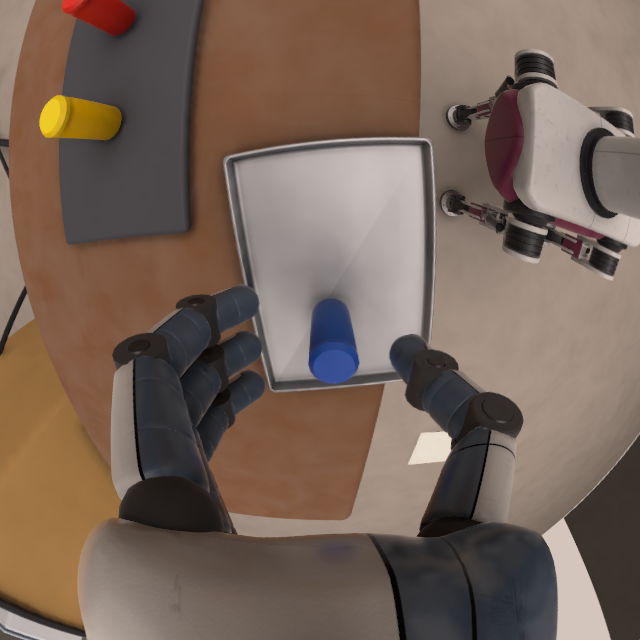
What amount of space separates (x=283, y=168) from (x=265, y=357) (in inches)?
5.37

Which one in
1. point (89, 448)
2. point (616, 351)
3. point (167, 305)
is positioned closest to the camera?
point (167, 305)

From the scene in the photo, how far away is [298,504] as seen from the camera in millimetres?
343

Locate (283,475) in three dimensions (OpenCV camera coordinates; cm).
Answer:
(-4.3, 18.5, 30.8)

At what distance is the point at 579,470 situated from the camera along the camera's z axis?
1.919 m

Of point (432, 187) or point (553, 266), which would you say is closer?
point (432, 187)

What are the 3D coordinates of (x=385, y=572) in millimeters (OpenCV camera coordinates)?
(7, 28, 23)

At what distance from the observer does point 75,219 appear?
164 mm

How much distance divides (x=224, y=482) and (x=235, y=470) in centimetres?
4.0

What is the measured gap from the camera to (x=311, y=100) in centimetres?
14.6

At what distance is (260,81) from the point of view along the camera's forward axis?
138 mm

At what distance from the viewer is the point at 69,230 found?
0.167m

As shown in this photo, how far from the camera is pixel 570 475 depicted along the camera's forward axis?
193.4 cm

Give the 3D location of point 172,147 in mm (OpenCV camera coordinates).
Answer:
(-96, -112, 148)

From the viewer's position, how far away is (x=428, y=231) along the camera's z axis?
178 mm

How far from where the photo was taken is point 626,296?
1031mm

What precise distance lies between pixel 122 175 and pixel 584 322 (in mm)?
1857

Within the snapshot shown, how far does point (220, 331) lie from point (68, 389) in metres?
0.329

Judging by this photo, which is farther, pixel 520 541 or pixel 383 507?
pixel 383 507

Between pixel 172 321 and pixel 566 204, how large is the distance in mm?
632

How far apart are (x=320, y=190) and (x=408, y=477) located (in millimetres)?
1908

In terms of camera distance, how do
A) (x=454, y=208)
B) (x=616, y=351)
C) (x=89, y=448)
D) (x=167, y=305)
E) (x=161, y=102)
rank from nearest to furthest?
(x=161, y=102) → (x=167, y=305) → (x=89, y=448) → (x=454, y=208) → (x=616, y=351)

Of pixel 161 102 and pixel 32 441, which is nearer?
pixel 161 102
